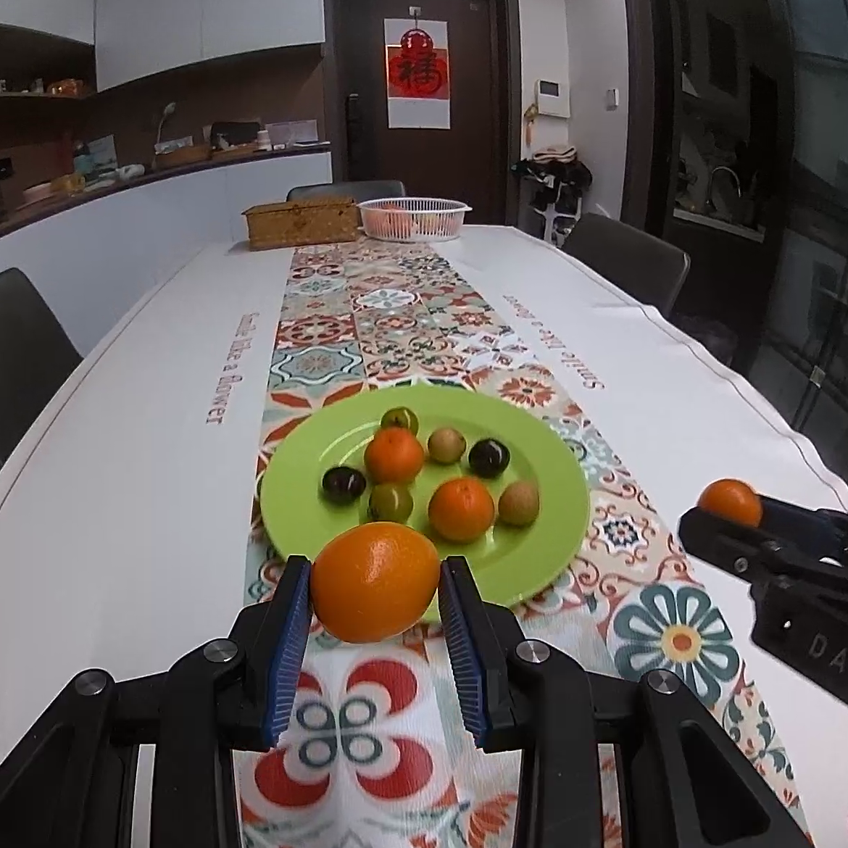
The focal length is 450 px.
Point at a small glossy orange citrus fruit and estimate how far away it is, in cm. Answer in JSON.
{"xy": [374, 578], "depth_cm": 10.5}
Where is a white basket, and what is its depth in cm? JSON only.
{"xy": [390, 219], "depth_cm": 89.5}
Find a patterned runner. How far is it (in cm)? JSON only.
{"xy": [374, 801], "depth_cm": 15.6}
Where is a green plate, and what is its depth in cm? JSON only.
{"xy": [515, 562], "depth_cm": 24.2}
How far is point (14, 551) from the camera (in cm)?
26.7
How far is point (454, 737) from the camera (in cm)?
18.0
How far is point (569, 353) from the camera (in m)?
0.47
